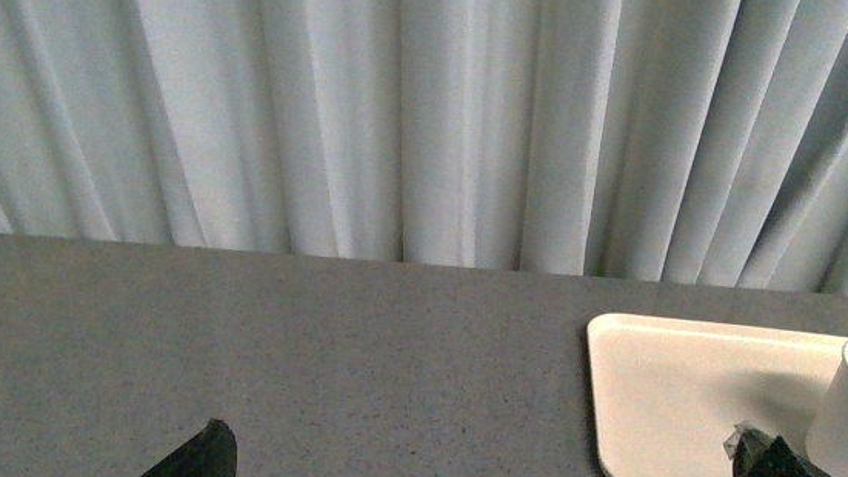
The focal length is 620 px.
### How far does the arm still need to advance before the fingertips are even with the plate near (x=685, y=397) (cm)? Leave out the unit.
31.2

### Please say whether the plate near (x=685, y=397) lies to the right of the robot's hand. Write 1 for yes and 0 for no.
1

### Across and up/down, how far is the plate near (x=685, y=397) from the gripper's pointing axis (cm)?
right 20.0, down 23.1

